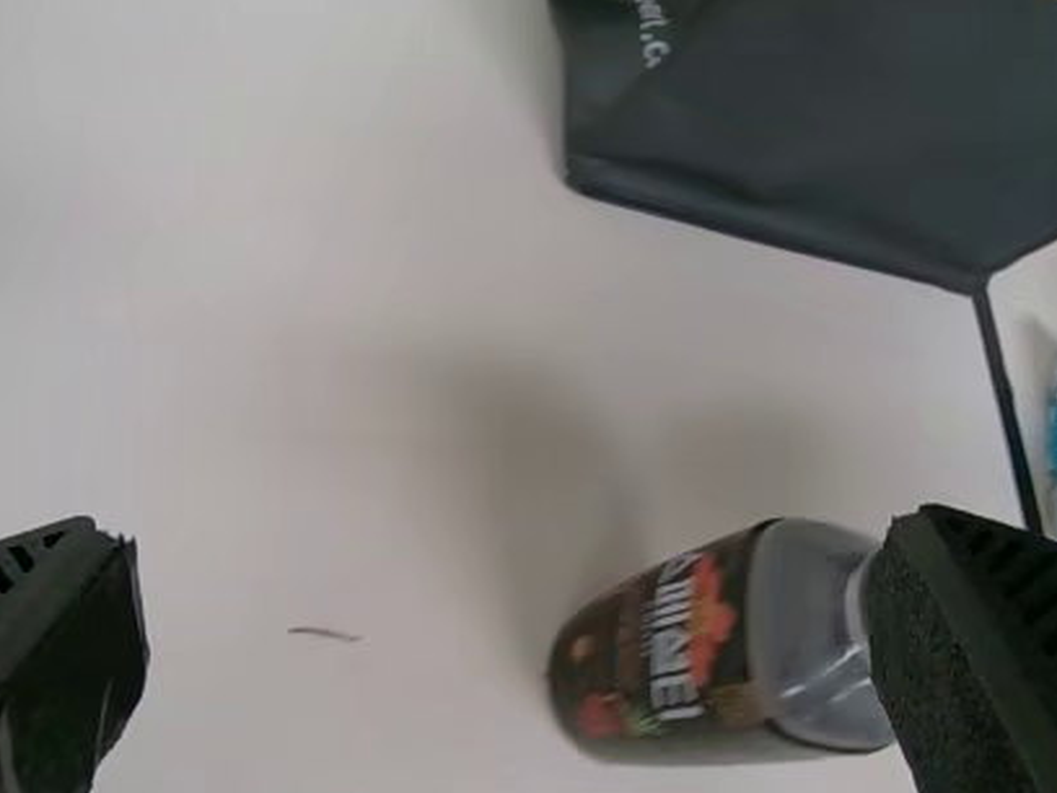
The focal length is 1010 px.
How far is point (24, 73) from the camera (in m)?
0.336
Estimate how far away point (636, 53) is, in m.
0.437
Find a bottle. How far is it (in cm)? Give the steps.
Position in the image: (724, 656)
Edge pixels: (710, 544), (725, 759)
Size in the image = √((725 − 710)² + (759 − 544)²) = 216 px
Real size ≈ 6.4 cm
Distance from the camera = focal length × real size / size in the image = 1010 × 6.4 / 216 = 29.9 cm
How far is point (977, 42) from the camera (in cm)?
40.8
